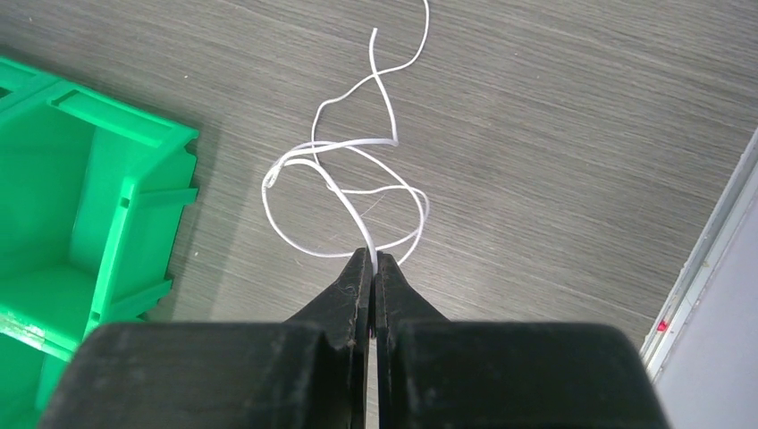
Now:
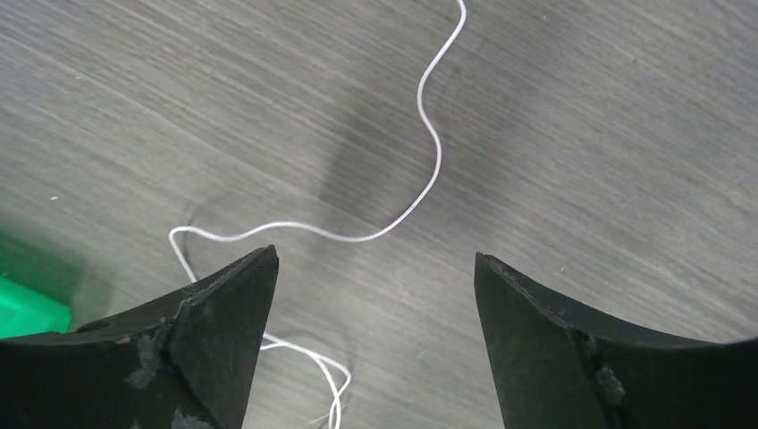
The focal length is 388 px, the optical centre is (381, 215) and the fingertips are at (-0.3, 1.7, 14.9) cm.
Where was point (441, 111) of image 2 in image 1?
out of view
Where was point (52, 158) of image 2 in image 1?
[185, 50]
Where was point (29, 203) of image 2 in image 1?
[171, 83]
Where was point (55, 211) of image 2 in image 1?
[186, 85]
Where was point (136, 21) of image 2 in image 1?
out of view
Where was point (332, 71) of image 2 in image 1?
out of view
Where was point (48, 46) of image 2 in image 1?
out of view
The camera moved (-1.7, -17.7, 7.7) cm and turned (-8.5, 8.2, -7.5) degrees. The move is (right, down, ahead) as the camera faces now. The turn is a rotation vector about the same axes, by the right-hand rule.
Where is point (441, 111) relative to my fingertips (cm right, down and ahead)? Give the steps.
In image 1: out of view, so can't triangulate
Depth by eye ≈ 18.1 cm
Right of the camera = (x - centre x) × depth / focal length = (441 - 381) × 18.1 / 388 = 2.8 cm
Down from the camera = (y - centre y) × depth / focal length = (111 - 215) × 18.1 / 388 = -4.9 cm
Offset = (right, down, depth) - fingertips = (2.8, -4.9, 18.1) - (-0.3, 1.7, 14.9) = (3.1, -6.6, 3.2) cm
If I closed now, would that point be between the fingertips? no
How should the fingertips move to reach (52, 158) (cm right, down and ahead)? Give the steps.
In image 1: (185, 50)
Lens distortion: small
Corrected for the turn = (185, 50) rotated by (8.5, -8.2, 7.5) degrees = (120, -76)
Shift in y = -76 - 158 = -234 px
Pixels from centre = -76 - 215 = -291 px
Depth = (focal length × move down - pixels from centre × move ahead) / shift = (388 × (-17.7) - (-291) × 7.7) / (-234) = (-6867.6 - (-2240.7)) / (-234) = -4626.9 / (-234) = 19.8 cm
Right of the camera ≈ -17.0 cm
Down from the camera ≈ -3.0 cm
Offset = (right, down, depth) - fingertips = (-17.0, -3.0, 19.8) - (-0.3, 1.7, 14.9) = (-16.7, -4.7, 4.9) cm
If I closed now, would that point be between the fingertips? no
